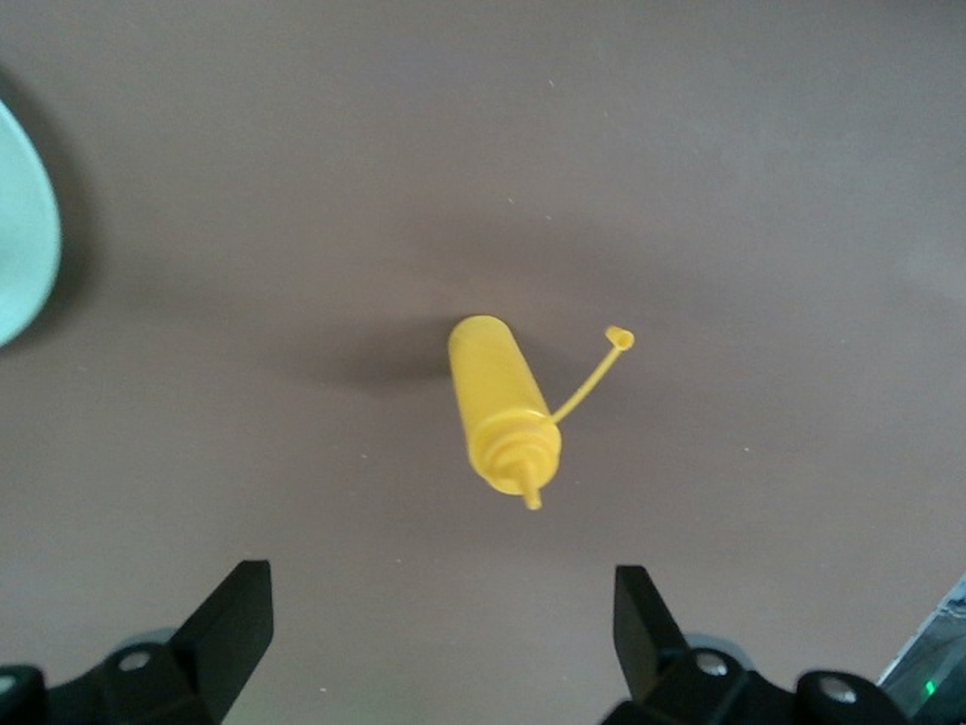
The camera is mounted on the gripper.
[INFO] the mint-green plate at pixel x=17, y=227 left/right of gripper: left
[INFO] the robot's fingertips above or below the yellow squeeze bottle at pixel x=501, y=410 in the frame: below
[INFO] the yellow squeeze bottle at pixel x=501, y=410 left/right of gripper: right
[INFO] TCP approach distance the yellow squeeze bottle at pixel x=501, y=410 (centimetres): 14.0
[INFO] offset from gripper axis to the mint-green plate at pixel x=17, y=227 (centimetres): left: 26.0, up: 11.9
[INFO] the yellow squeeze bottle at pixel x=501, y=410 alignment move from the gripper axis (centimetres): right: 2.0, up: 2.1
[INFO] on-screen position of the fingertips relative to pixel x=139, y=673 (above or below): above
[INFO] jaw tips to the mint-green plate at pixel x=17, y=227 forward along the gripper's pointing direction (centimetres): 18.9
